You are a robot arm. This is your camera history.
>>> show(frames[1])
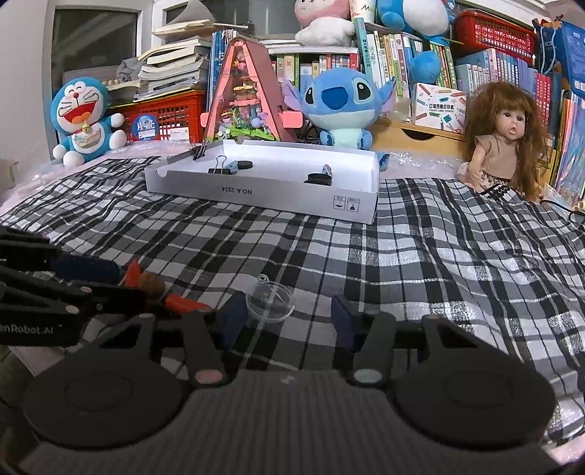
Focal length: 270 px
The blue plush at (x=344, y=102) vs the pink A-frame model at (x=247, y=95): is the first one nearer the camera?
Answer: Yes.
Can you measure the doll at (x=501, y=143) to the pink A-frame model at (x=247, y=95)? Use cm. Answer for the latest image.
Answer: Around 49.1 cm.
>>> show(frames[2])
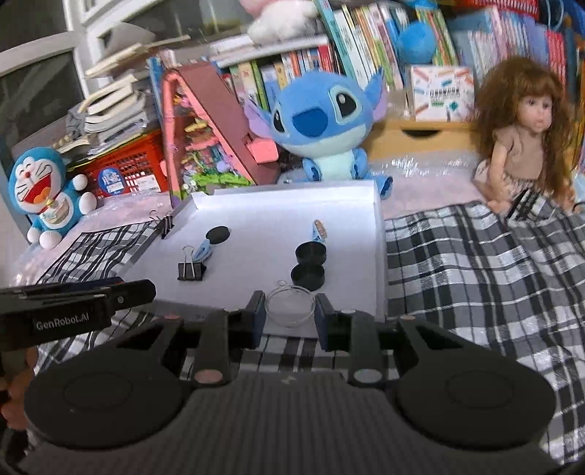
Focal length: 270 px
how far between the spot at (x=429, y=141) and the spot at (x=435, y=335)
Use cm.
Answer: Around 42.2 cm.
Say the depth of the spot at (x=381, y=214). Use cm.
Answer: Around 29.2 cm.
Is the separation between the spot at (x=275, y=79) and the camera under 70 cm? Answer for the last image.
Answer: Yes.
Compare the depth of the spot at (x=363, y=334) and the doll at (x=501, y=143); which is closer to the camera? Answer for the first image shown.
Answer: The spot at (x=363, y=334).
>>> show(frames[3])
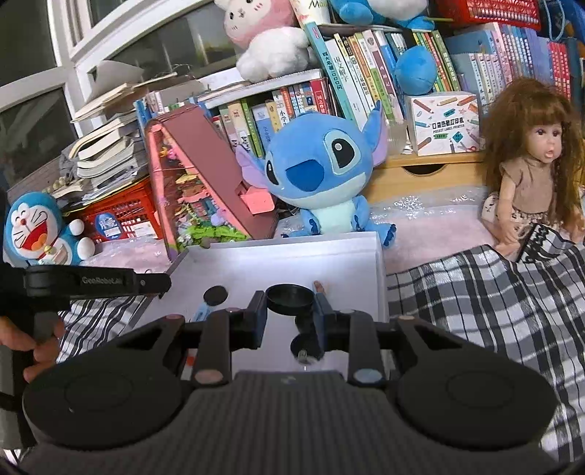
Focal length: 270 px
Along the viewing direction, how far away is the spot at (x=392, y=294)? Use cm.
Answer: Around 28.4 cm.
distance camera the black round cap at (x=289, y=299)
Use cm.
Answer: Around 13.3 cm.
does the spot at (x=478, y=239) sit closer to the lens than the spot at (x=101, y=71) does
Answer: Yes.
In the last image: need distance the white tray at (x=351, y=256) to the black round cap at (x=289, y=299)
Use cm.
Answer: Around 22.7 cm.
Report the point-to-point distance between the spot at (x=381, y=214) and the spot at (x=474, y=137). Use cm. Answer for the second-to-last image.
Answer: Around 26.9 cm.
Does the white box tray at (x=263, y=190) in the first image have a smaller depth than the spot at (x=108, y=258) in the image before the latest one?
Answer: Yes.
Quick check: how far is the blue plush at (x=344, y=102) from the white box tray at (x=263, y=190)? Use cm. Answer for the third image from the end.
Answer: Around 24.3 cm.
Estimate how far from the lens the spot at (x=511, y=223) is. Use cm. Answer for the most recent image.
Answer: Around 26.7 cm.
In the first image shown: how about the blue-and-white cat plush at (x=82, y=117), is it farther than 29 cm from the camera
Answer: Yes.
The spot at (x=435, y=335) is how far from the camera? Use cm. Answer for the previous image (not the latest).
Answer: Around 7.2 cm.
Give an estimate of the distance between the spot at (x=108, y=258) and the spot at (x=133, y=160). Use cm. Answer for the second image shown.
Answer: Around 25.7 cm.
